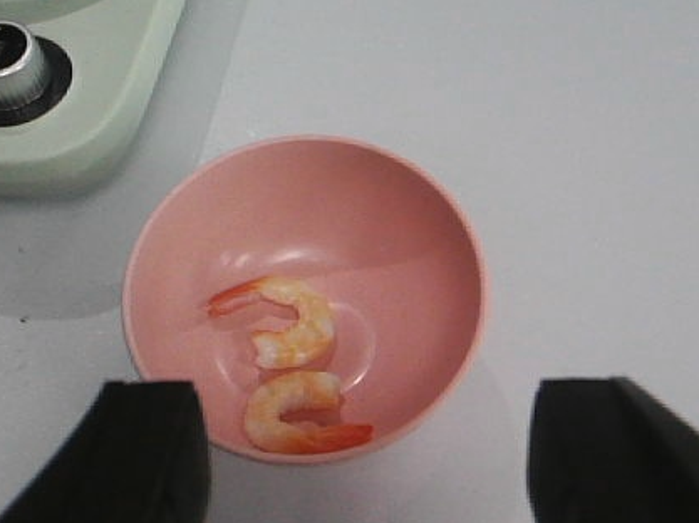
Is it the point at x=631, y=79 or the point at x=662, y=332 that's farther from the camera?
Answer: The point at x=631, y=79.
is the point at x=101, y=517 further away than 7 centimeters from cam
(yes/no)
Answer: Yes.
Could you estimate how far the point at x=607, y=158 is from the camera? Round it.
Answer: 41 centimeters.
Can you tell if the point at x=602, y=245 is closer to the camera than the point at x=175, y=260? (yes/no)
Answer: No.
